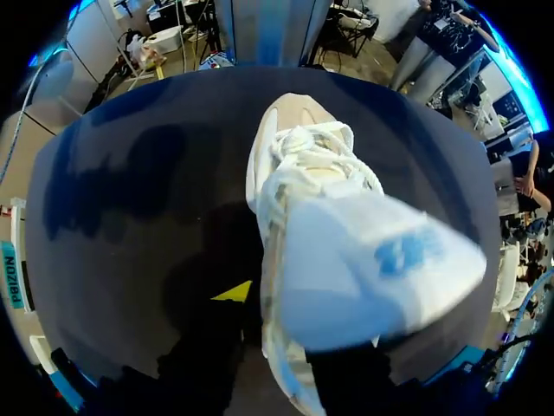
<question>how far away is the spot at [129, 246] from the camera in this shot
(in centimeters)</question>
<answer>17.1 cm</answer>
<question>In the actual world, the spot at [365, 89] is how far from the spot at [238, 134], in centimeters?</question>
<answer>23.4 cm</answer>
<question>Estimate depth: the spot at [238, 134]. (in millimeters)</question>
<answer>201 mm</answer>
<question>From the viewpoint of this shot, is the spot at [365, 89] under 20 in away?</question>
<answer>yes</answer>
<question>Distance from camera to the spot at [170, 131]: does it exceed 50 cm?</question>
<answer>no</answer>
